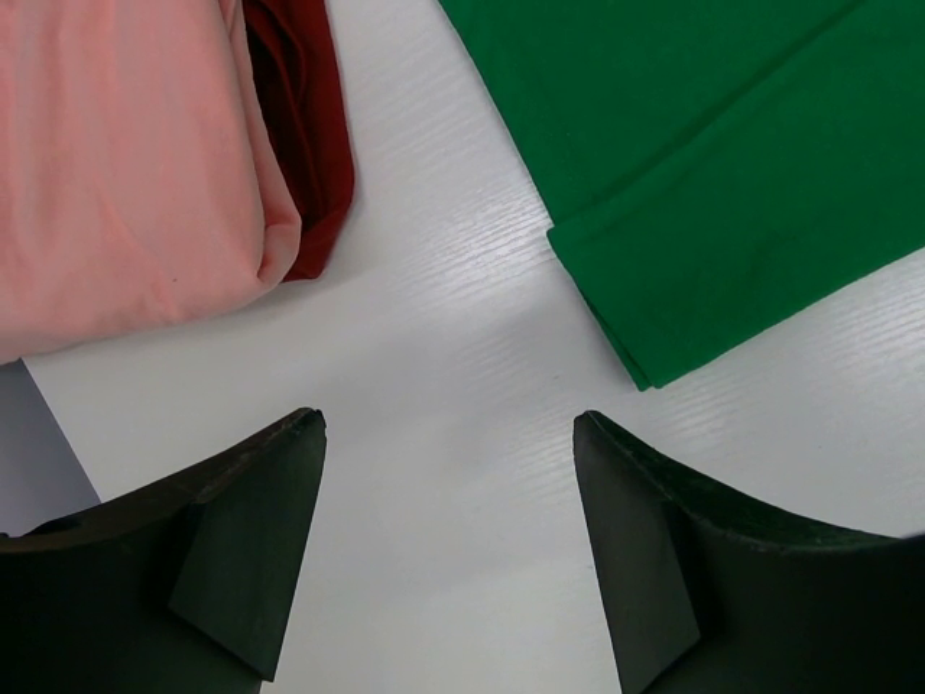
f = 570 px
If the green t-shirt @ (724,151) is the target, which direction of camera turn would worsen the aim, right or left?
Left.
To push the pink cloth @ (149,216) off the farther of the photo's left and right edges, which side of it do I poke, right or left?
Left.
Pushing the green t-shirt @ (724,151) from its left side in the image, would it travel toward the edge or the middle of the photo?
The edge.
